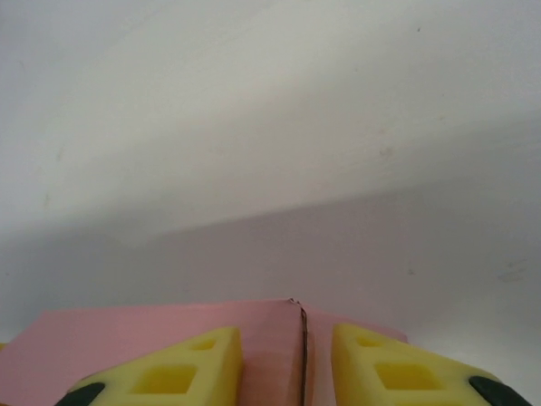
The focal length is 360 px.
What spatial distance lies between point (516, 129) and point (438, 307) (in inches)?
3.53

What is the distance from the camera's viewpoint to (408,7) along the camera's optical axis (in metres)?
0.197

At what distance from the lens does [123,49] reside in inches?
14.18

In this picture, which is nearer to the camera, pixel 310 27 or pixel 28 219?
pixel 310 27

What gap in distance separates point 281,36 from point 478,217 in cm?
17.5

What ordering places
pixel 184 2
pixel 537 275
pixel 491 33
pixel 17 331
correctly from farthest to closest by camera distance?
pixel 17 331 > pixel 184 2 > pixel 491 33 > pixel 537 275

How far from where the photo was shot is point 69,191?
1.215 feet

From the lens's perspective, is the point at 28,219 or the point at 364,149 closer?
the point at 364,149

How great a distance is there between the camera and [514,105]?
159 mm

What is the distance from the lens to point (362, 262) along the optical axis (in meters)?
0.186

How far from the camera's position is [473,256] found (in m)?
0.158

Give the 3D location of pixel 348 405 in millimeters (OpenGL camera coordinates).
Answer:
(16, -43, -74)

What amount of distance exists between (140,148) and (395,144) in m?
0.223

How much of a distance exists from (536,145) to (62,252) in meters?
0.394

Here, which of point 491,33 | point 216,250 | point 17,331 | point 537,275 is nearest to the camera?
point 537,275

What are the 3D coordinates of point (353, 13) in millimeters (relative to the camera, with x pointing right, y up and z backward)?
(52, 117, -217)

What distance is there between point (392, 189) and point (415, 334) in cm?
7.2

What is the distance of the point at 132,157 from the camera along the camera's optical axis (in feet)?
1.042

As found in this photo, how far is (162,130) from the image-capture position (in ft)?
0.987

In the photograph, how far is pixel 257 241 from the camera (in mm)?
226

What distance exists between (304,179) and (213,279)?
0.304 ft

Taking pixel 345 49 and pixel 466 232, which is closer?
pixel 466 232

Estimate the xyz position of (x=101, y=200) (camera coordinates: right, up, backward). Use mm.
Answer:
(-159, 2, -334)
